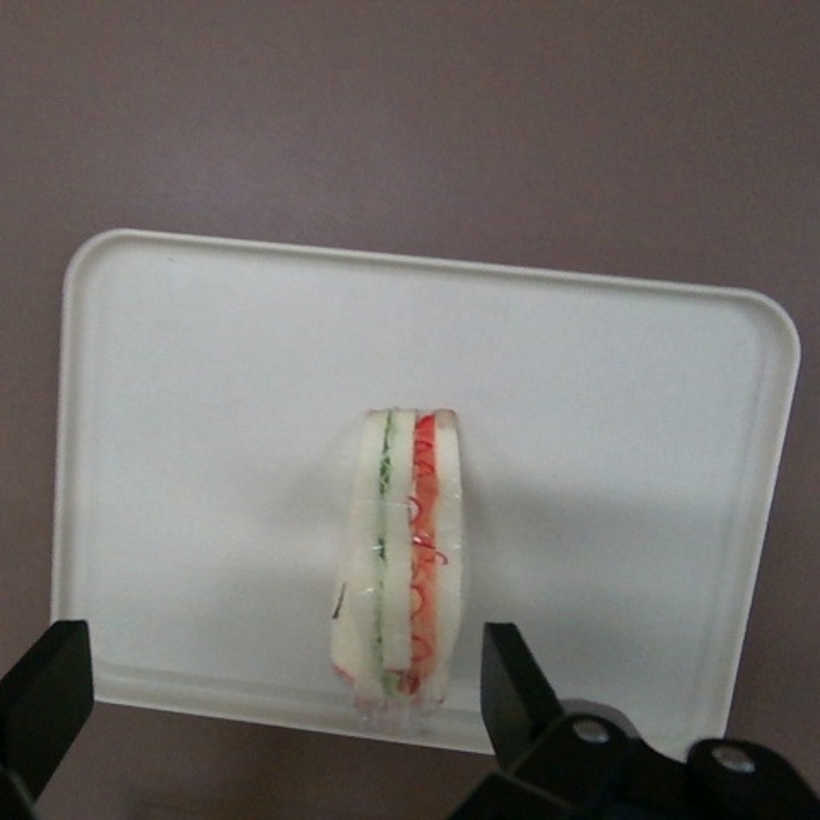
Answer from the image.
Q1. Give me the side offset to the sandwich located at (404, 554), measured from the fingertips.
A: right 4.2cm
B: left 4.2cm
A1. A

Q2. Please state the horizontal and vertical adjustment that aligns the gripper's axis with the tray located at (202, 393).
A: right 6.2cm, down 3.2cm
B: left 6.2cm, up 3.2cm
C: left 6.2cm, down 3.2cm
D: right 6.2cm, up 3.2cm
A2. B

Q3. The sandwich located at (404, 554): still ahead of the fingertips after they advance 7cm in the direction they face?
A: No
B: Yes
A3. B

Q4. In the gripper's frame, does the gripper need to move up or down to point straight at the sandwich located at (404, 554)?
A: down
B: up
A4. A

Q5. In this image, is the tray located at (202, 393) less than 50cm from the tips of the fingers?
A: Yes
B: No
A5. A

